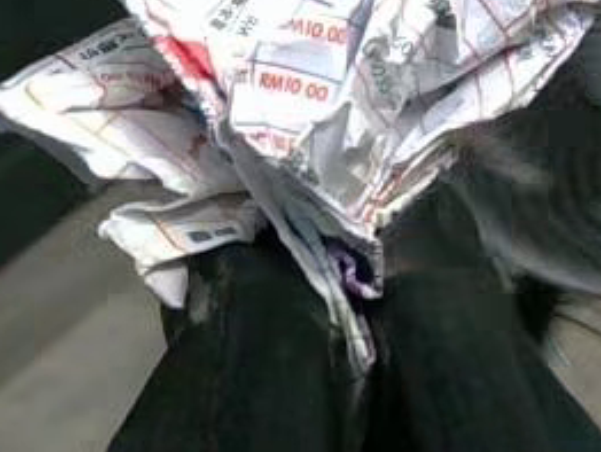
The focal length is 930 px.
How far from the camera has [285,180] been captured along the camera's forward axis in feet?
0.26

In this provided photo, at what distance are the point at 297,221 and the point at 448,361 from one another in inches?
0.70

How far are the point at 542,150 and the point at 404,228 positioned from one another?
0.38 metres

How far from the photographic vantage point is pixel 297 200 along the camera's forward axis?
0.257 feet

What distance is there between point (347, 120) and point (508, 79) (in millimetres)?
19

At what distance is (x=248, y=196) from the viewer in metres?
0.09

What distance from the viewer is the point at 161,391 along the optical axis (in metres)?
0.07

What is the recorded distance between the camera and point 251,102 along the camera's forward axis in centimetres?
7.9

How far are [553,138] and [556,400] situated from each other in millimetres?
388

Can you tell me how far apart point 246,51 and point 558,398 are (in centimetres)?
3.9

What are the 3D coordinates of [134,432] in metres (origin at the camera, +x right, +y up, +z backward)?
(-0.012, -0.014, -0.066)

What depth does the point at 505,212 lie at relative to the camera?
0.46 metres

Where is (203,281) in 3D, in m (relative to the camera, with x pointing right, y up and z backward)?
(-0.008, -0.004, -0.078)

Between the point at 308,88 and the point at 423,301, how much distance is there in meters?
0.02

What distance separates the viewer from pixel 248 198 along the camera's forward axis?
0.283ft

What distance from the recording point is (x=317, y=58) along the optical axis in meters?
0.08

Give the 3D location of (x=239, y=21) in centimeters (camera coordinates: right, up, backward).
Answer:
(-0.6, 1.9, -8.5)

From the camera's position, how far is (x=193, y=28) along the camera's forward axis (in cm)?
8.5
